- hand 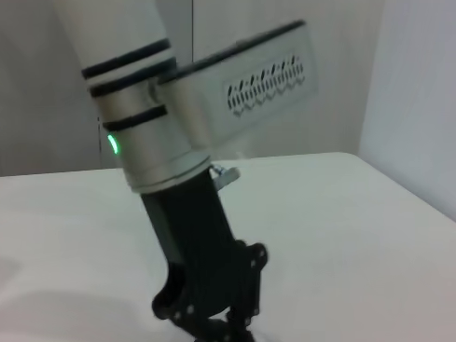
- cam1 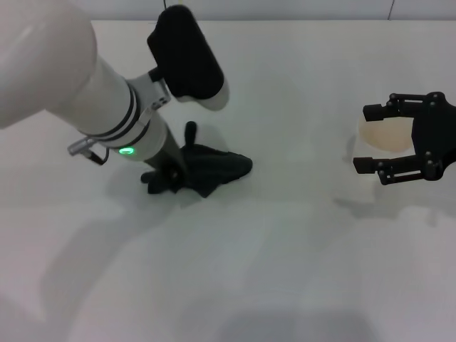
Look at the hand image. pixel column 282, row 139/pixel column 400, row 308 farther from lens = Pixel column 282, row 139
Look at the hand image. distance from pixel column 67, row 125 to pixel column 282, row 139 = 94 centimeters
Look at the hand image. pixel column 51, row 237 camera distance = 61 centimeters
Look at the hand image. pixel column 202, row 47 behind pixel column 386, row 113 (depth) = 117 centimeters
